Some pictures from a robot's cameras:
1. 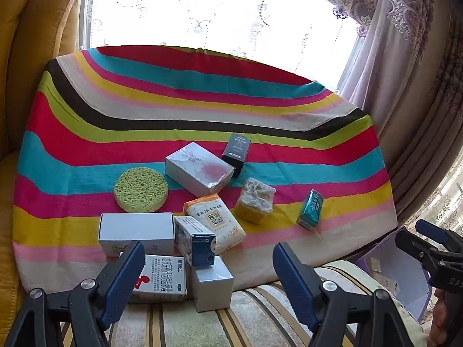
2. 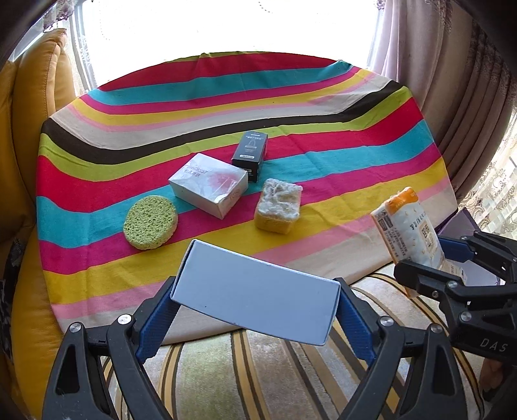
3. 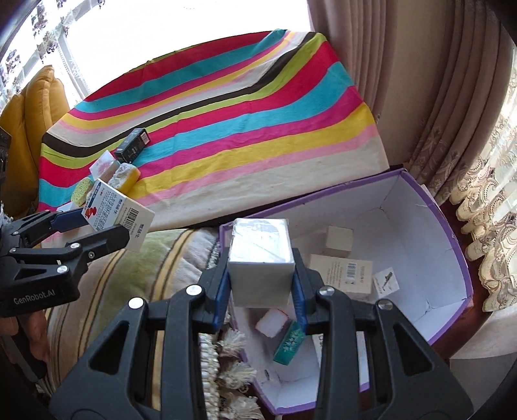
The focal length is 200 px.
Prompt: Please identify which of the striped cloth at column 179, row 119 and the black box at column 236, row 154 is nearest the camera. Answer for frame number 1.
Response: The black box is closer to the camera.

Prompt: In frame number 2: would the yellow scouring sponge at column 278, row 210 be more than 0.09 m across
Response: No.

